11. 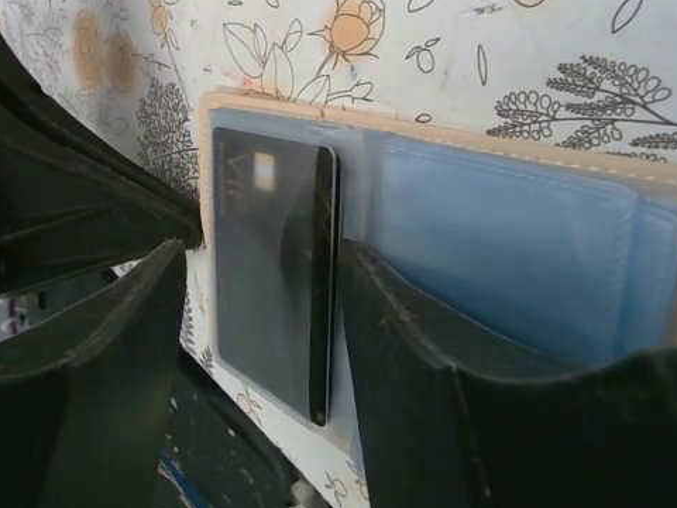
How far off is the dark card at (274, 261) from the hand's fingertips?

2.3 cm

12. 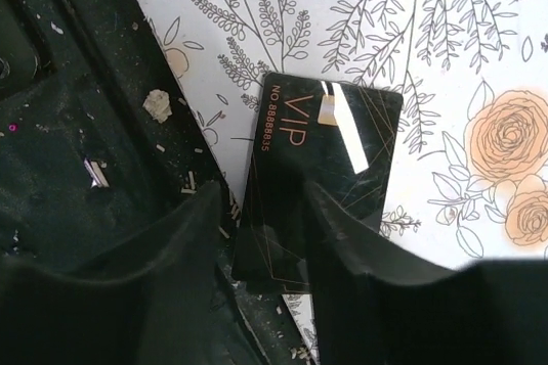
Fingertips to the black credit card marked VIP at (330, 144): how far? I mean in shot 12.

3.2 cm

